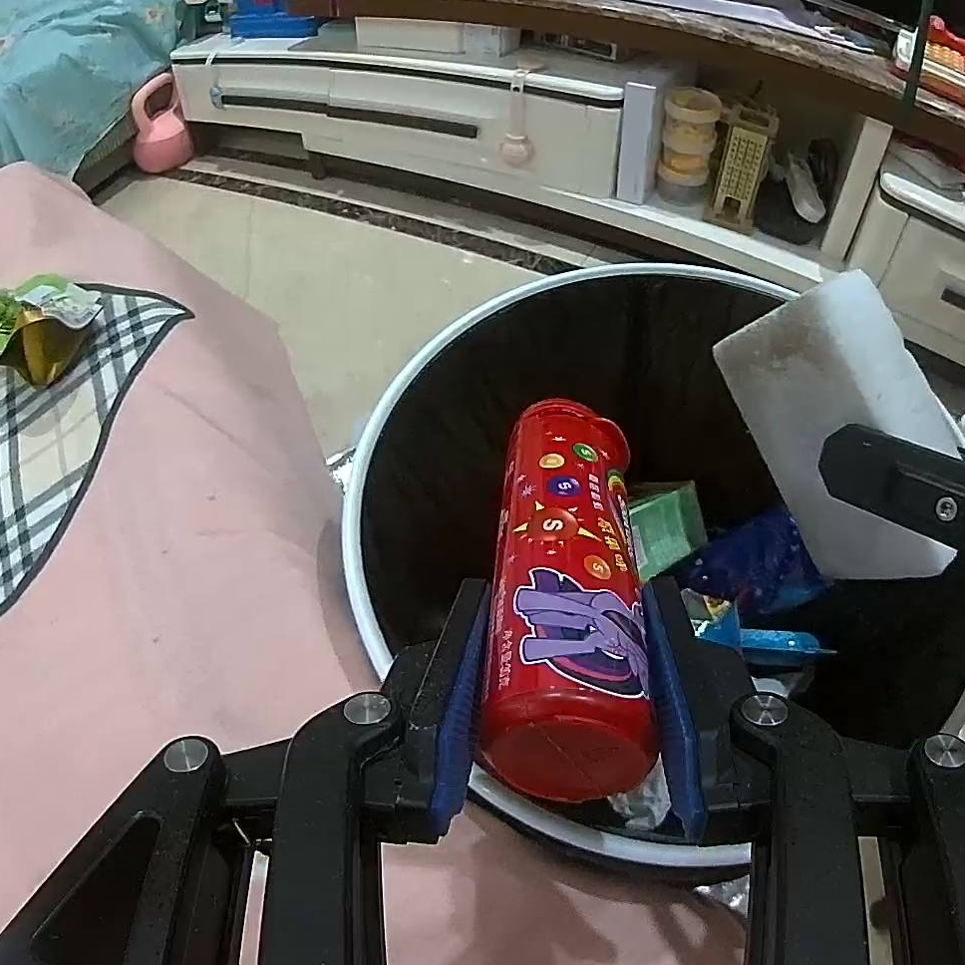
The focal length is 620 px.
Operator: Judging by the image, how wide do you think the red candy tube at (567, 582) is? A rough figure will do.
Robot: 0.03 metres.
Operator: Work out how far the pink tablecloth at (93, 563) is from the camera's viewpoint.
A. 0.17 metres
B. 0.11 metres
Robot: A
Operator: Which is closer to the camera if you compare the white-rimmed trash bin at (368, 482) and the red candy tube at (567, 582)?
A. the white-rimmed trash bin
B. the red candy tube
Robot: B
